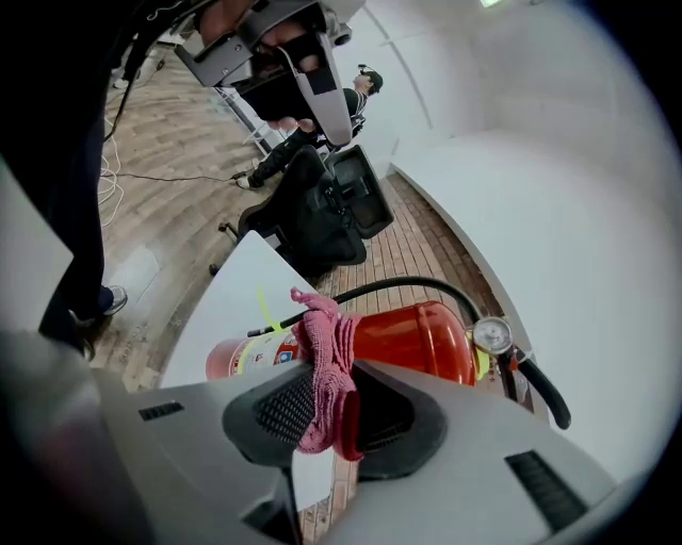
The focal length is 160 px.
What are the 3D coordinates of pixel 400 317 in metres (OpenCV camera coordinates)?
(0.058, 0.033, 0.141)

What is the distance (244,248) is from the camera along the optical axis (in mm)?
425

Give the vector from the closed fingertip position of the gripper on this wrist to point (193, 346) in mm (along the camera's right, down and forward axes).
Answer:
(-283, 76, 143)

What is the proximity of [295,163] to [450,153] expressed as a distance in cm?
158.6

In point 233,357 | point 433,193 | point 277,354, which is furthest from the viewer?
point 433,193

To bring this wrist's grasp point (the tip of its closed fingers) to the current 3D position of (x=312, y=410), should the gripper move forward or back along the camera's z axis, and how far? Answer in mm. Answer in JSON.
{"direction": "back", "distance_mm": 24}

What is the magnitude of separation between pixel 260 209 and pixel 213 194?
30.30 inches

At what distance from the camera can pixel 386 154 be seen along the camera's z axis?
1.807 metres

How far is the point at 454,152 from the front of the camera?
1.098m

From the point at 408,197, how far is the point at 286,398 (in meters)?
1.623

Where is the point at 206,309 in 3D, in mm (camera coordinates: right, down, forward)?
(-287, 59, 296)

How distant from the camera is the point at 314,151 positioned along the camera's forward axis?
479 mm

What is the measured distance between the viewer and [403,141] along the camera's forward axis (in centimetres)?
165.7

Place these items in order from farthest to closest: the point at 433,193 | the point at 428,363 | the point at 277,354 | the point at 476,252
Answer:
1. the point at 433,193
2. the point at 476,252
3. the point at 277,354
4. the point at 428,363

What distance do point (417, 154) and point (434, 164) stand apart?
54.0 cm

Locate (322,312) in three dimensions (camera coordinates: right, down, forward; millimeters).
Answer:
(-10, 21, 112)

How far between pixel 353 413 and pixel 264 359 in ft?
0.452

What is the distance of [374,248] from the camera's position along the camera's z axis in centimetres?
108.3

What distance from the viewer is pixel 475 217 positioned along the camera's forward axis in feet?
1.973

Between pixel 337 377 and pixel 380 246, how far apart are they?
106.2 cm

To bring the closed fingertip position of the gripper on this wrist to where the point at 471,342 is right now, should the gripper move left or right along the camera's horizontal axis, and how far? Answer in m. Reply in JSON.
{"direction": "right", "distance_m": 0.126}

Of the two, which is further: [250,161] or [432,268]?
[250,161]

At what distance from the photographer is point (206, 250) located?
37.08 inches

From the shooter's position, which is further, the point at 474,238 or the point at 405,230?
the point at 405,230

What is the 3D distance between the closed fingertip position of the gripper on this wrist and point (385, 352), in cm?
4.8

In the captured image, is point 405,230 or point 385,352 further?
point 405,230

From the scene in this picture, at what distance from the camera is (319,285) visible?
1.134m
